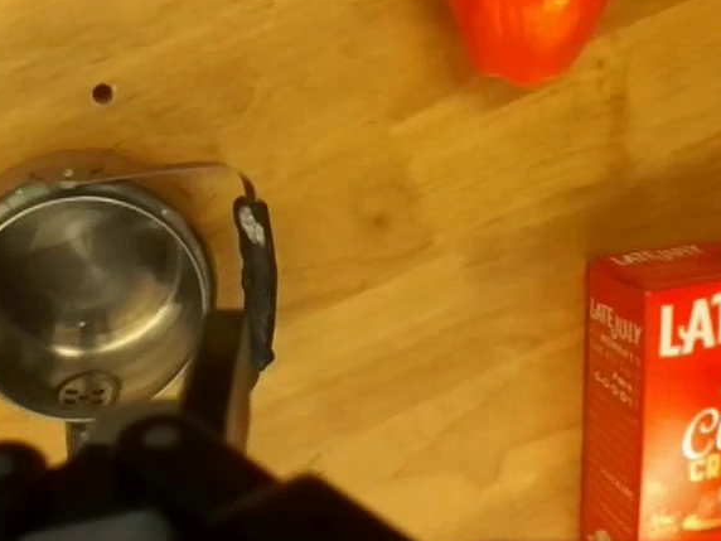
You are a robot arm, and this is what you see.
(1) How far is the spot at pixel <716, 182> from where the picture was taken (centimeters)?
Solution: Approximately 52.7 centimeters.
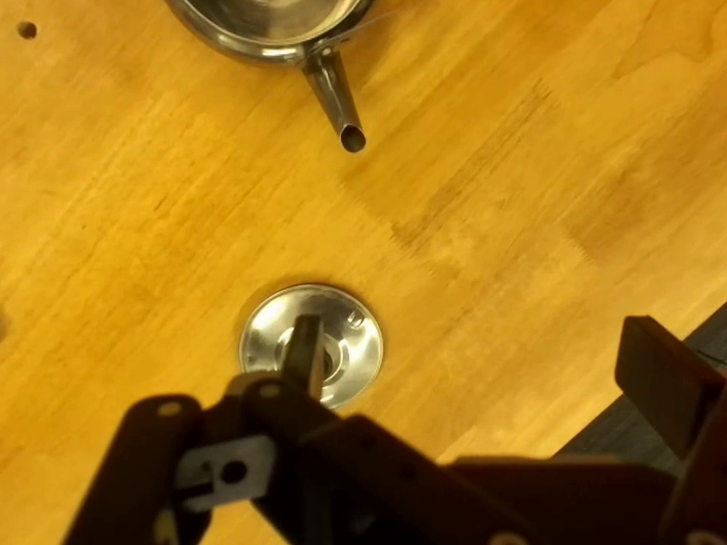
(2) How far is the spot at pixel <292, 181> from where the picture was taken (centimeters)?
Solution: Approximately 34.1 centimeters.
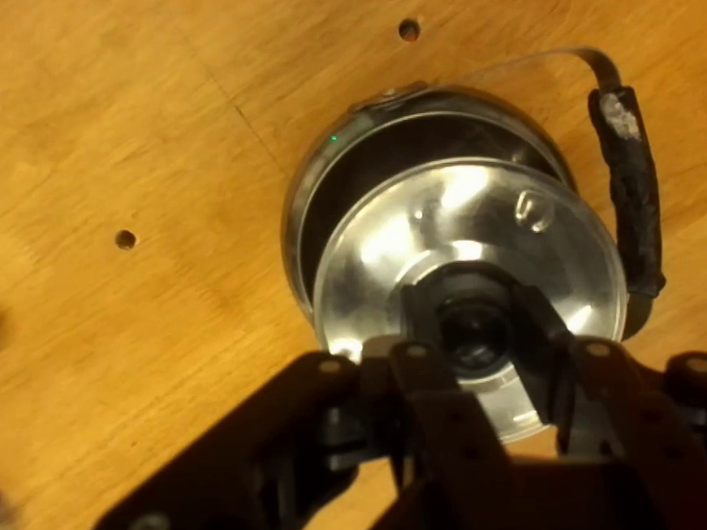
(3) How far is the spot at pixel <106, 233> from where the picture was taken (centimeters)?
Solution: Approximately 27.9 centimeters.
